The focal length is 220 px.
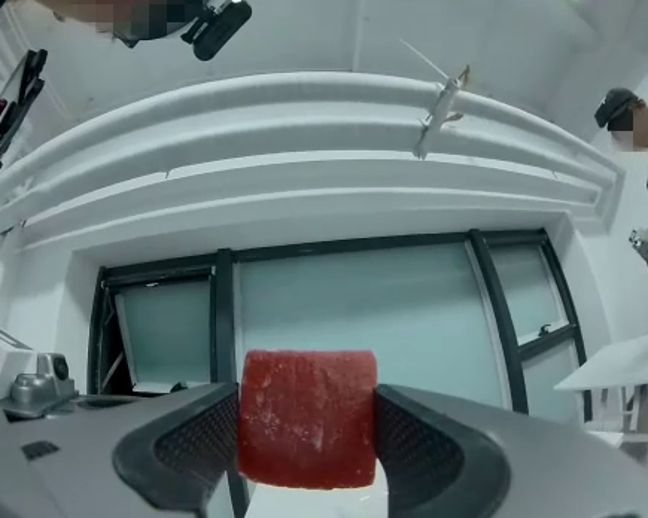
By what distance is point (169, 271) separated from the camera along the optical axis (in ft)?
3.905

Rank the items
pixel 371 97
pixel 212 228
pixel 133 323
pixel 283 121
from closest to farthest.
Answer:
1. pixel 371 97
2. pixel 283 121
3. pixel 212 228
4. pixel 133 323

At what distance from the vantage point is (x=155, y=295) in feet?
4.185

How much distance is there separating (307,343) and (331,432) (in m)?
1.153

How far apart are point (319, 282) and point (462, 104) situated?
115.9cm

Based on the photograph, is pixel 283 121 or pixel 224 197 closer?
pixel 283 121

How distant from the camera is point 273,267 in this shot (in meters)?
1.329

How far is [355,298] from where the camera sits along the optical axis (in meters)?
1.292

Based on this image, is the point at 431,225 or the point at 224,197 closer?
the point at 224,197

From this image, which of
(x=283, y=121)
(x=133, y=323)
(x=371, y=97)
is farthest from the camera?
(x=133, y=323)

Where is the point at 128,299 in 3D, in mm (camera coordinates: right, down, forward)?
(-1374, 269, 1242)

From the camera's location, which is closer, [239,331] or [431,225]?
[239,331]

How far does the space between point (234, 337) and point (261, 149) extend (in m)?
0.946

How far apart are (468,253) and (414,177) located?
0.683 m

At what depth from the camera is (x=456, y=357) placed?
119.0 centimetres

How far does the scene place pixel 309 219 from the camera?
44.69 inches

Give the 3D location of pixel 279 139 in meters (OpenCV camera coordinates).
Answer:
(-0.185, -0.523, 0.913)

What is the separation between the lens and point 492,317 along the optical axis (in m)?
1.280

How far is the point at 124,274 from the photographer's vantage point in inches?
45.73

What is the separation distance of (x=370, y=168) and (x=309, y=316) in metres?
0.875

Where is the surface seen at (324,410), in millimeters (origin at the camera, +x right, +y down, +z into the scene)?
(1, 63, 82)

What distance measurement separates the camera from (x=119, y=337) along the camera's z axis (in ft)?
3.798

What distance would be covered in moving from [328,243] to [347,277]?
237 mm
